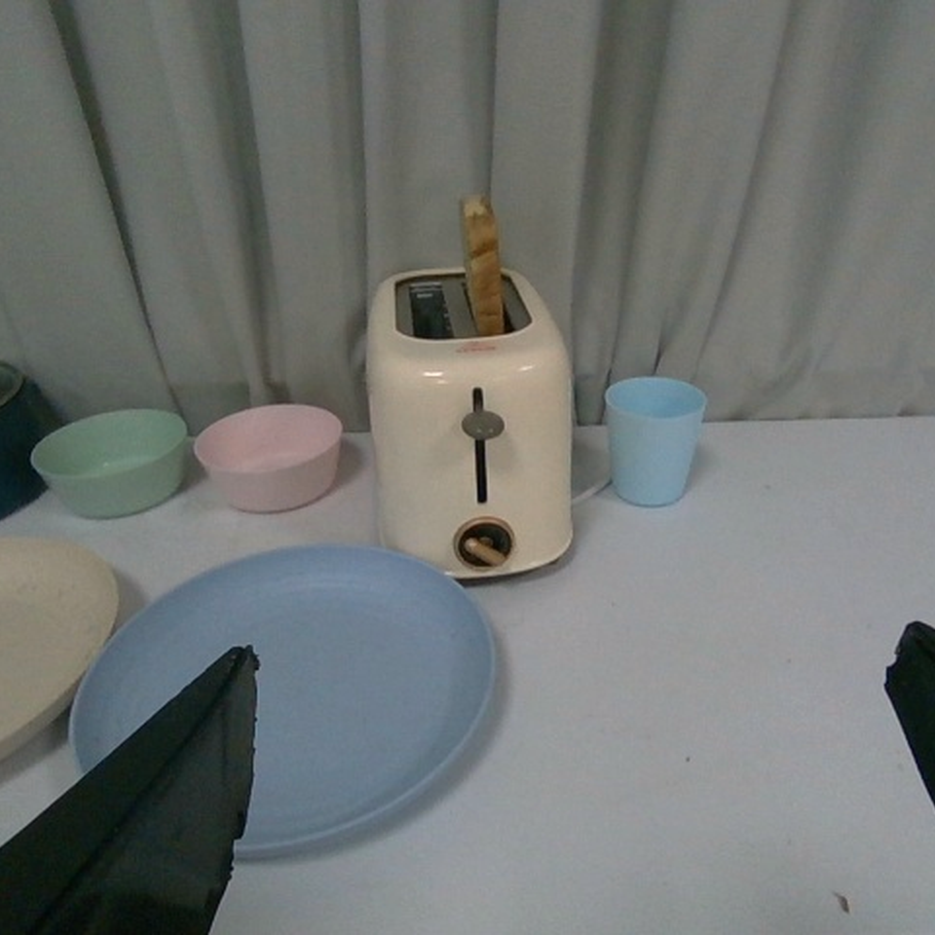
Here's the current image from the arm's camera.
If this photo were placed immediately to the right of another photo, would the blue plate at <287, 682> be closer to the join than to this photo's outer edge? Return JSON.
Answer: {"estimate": "yes"}
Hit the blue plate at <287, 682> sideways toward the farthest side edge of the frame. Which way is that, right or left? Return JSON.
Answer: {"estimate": "right"}
